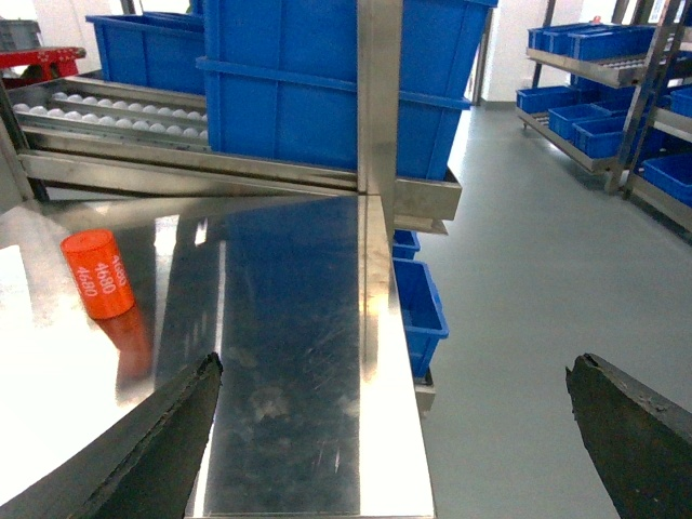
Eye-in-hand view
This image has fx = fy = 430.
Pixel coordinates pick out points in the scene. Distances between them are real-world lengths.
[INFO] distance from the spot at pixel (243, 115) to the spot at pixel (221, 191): 148 millimetres
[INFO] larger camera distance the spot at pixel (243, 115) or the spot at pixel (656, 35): the spot at pixel (656, 35)
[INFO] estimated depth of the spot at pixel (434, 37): 705 millimetres
